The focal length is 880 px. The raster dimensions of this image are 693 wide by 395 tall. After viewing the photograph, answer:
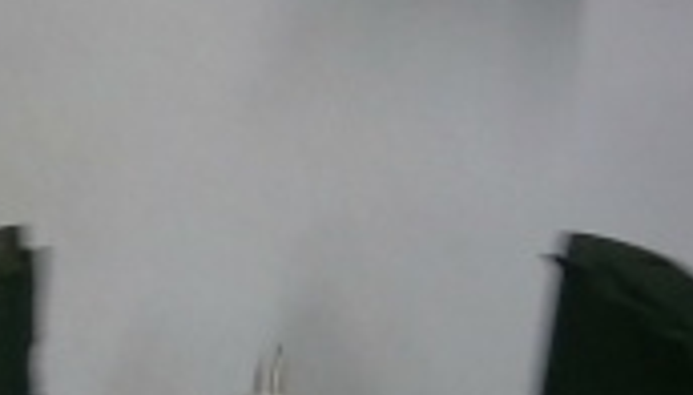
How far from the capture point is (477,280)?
171mm

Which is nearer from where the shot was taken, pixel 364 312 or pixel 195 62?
pixel 364 312

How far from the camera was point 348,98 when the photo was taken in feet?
0.613

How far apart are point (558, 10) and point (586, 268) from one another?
0.142m

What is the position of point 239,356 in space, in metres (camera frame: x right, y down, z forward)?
(-0.018, 0.027, 0.144)

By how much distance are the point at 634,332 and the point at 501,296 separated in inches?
3.29

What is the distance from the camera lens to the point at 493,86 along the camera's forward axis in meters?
0.204

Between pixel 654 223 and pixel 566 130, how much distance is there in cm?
2.7

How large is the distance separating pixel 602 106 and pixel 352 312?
0.089 meters

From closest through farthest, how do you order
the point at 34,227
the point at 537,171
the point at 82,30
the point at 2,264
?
the point at 2,264, the point at 34,227, the point at 82,30, the point at 537,171

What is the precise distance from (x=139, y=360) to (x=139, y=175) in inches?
1.46

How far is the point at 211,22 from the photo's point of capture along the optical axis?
0.186 m

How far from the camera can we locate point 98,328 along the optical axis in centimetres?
13.7

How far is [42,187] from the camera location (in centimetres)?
14.9

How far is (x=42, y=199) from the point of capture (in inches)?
5.80

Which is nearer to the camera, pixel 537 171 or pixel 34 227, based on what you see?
pixel 34 227

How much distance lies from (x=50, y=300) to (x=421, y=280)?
0.068 meters

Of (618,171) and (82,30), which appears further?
(618,171)

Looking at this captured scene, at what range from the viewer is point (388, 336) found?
0.157 m

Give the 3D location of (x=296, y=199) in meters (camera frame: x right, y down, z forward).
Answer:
(-0.010, 0.001, 0.167)

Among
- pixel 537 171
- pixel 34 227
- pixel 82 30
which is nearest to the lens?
pixel 34 227

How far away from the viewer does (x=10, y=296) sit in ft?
0.269

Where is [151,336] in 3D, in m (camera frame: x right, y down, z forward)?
(-0.032, 0.023, 0.140)
